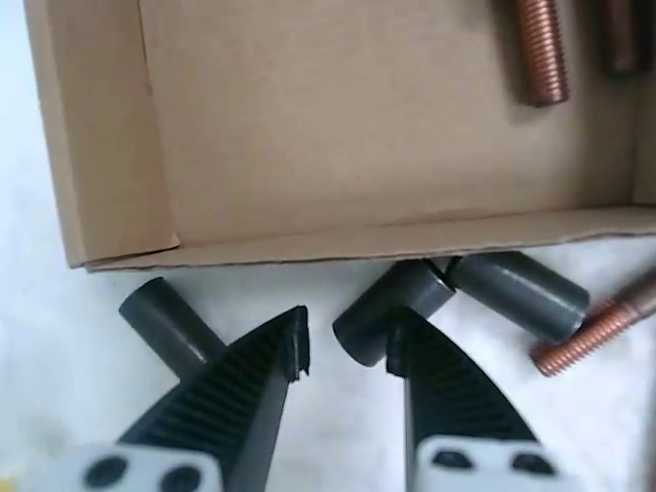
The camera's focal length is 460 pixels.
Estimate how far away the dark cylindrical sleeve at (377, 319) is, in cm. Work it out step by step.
Actual span ≈ 3.7 cm
Endpoints: (344, 350), (436, 268)
Span in pixels = sqrt((436 - 344)^2 + (350 - 268)^2) = 123 px
Depth = focal length * actual span / span in pixels = 460 * 3.7 / 123 = 13.8 cm
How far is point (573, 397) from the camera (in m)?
0.137
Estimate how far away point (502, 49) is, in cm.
12.6
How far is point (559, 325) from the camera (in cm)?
12.1
